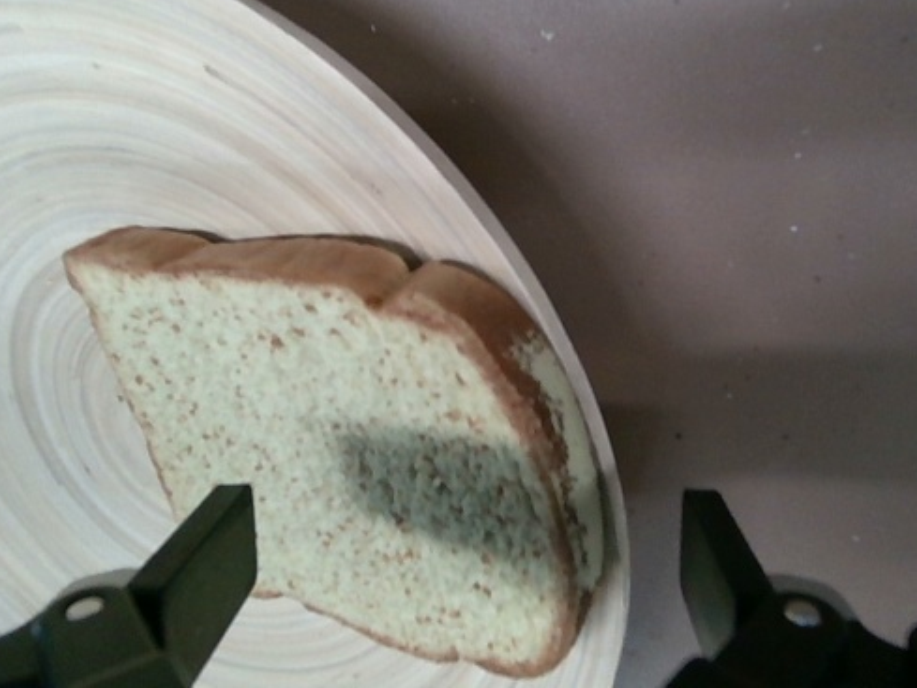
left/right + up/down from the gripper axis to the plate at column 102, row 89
left: 92 mm, then up: 95 mm
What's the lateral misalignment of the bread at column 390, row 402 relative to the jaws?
left: 16 mm
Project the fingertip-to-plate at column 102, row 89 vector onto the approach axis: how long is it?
about 25 mm
